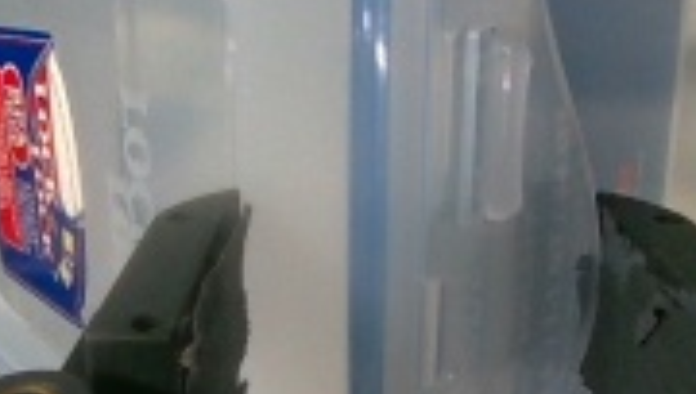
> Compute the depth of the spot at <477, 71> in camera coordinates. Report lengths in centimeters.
About 7.7cm.
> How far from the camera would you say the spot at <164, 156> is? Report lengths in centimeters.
Somewhere near 11.7cm.
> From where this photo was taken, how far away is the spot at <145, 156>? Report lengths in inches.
5.0in.
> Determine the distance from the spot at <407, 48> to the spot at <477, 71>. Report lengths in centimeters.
That's roughly 0.7cm.
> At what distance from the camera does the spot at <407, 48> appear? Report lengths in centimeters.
Estimated at 7.4cm.
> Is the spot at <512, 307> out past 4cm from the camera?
Yes
